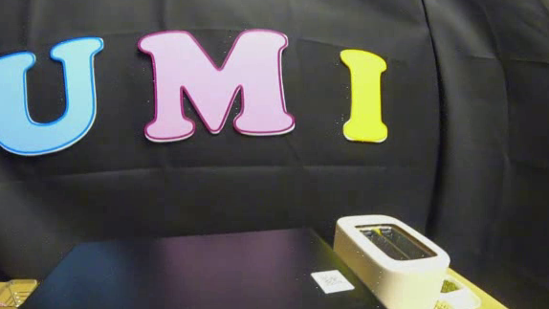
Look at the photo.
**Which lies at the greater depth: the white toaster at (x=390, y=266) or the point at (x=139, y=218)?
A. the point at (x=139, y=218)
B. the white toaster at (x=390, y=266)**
A.

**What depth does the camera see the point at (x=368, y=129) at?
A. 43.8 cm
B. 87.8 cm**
B.

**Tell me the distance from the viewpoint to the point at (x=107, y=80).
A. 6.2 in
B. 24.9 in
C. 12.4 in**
B.

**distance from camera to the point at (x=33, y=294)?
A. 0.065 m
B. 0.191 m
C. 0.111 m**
B.

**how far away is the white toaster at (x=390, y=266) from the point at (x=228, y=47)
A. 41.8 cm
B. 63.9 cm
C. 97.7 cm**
B.

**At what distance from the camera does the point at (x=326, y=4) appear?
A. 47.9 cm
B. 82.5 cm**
B.

